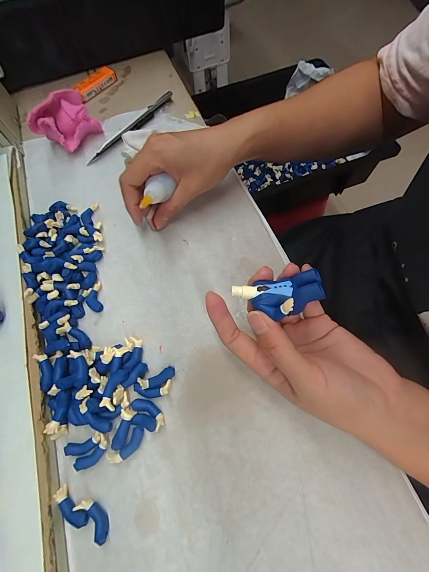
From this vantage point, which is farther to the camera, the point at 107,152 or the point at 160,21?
the point at 160,21

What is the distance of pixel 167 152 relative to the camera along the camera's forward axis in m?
0.226

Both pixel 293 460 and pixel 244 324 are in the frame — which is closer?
pixel 293 460

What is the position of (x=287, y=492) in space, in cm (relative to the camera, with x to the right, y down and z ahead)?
(5.0, 14.1, 19.0)

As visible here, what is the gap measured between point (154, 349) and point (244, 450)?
104mm

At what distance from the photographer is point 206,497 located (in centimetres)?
19.2

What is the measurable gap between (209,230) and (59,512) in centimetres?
24.7

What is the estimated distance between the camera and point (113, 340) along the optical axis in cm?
24.1

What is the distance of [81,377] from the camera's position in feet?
0.676

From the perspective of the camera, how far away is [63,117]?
32.0 cm

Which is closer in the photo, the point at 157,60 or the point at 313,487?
the point at 313,487

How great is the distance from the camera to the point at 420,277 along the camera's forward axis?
0.198 m

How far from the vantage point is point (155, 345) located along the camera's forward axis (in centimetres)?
23.6

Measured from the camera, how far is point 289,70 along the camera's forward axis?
61.1cm

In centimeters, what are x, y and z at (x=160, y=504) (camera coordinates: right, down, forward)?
(-3.7, 15.1, 19.2)

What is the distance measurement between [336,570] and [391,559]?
1.38 inches

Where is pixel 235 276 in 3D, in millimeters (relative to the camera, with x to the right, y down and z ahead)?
(19, -9, 257)

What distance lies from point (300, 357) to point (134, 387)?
0.425ft

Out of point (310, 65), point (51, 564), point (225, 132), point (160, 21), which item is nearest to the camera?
point (51, 564)

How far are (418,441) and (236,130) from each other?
0.881 feet

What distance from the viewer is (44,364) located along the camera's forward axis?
215 millimetres

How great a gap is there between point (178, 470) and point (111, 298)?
0.494 feet

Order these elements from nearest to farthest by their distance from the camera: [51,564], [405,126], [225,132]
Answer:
[51,564] → [225,132] → [405,126]
